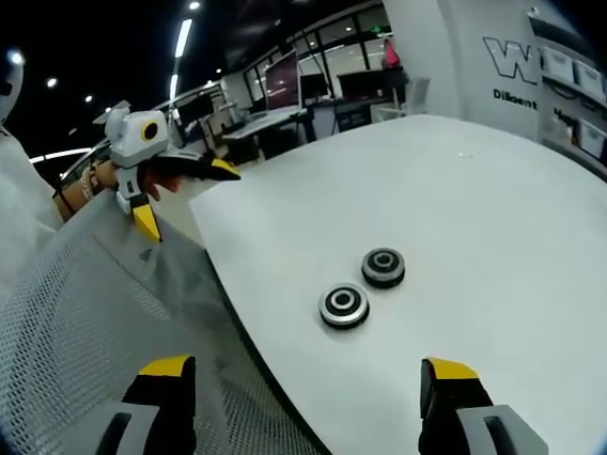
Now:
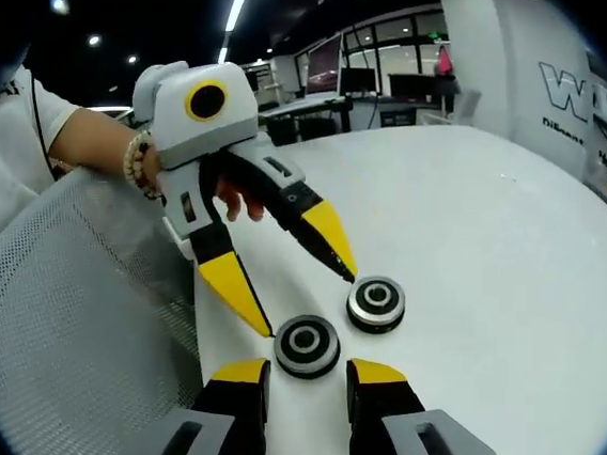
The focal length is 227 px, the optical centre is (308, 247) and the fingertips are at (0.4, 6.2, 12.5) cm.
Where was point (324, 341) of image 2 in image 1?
[357, 299]
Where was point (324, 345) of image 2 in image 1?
[357, 302]
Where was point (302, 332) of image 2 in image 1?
[340, 295]
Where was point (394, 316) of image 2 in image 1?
[398, 273]
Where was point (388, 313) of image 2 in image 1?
[393, 271]
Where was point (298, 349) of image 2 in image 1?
[339, 306]
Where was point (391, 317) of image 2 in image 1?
[396, 274]
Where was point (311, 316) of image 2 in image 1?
[341, 284]
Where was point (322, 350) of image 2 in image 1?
[357, 305]
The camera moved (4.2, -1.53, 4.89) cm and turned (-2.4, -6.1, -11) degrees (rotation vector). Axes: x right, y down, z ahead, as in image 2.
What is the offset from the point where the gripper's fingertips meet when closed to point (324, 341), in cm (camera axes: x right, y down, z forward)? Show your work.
Match in image 1: (357, 299)
Lens distortion: small
Corrected for the turn = (357, 299) rotated by (2.4, 6.1, 11) degrees = (372, 301)
Disparity in x = 372 − 324 = 48 px
Pixels from centre = 372 − 308 = 64 px
Depth = (focal length × move right − pixels from centre × move ahead) / disparity = (227 × 4.2 − 64 × 4.89) / 48 = (953.4 − 312.96) / 48 = 640.44 / 48 = 13.3 cm
Right of the camera ≈ 1.0 cm
Down from the camera ≈ 5.9 cm
Offset = (right, down, depth) − fingertips = (1.0, 5.9, 13.3) − (0.4, 6.2, 12.5) = (0.6, -0.3, 0.8) cm
Between the fingers? maybe
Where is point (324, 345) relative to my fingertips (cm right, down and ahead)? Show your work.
Match in image 1: (357, 302)
Lens distortion: small
Corrected for the turn = (357, 302) rotated by (2.4, 6.1, 11) degrees = (371, 304)
Disparity in x = 371 − 324 = 47 px
Pixels from centre = 371 − 308 = 63 px
Depth = (focal length × move right − pixels from centre × move ahead) / disparity = (227 × 4.2 − 63 × 4.89) / 47 = (953.4 − 308.07) / 47 = 645.33 / 47 = 13.7 cm
Right of the camera ≈ 1.0 cm
Down from the camera ≈ 6.4 cm
Offset = (right, down, depth) − fingertips = (1.0, 6.4, 13.7) − (0.4, 6.2, 12.5) = (0.6, 0.2, 1.2) cm
Between the fingers? maybe
